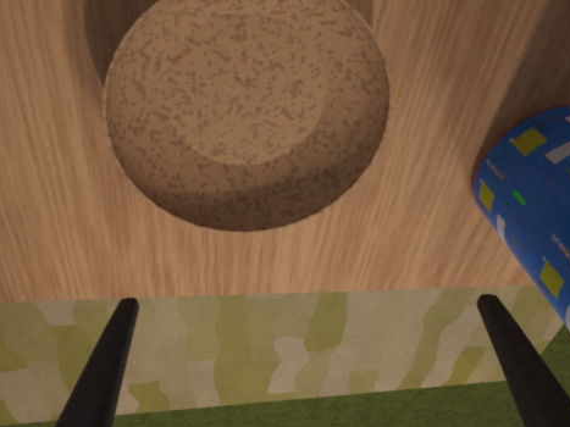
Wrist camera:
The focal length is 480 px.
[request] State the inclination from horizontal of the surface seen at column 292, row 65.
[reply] 0 deg
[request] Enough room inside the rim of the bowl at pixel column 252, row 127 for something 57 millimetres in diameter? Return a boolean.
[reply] true
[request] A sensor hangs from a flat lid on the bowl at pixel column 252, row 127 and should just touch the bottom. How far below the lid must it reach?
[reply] 23 millimetres
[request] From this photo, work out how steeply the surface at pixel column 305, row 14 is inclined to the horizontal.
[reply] 40 deg
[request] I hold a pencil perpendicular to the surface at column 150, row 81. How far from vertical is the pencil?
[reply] 38 deg
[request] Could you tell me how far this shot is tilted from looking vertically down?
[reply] 41 deg
